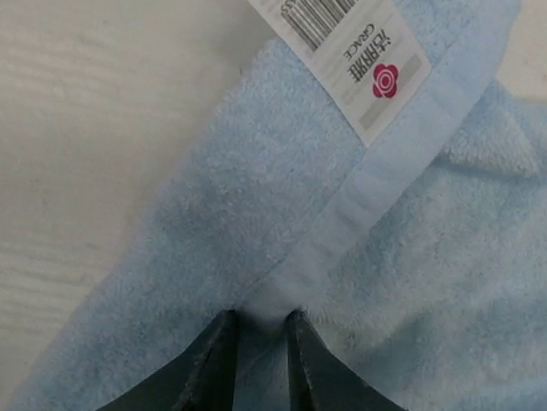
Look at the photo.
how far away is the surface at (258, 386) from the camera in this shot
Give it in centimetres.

Close to 15.7 centimetres.

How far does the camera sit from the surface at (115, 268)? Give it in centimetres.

Depth: 14.2 centimetres.

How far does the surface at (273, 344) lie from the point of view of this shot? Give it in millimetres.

That's 158 millimetres.

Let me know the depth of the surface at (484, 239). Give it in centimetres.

16.6 centimetres, roughly.

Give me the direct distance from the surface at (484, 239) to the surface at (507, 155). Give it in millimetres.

Around 30 millimetres, point to point.

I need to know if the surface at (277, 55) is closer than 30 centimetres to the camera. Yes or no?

Yes

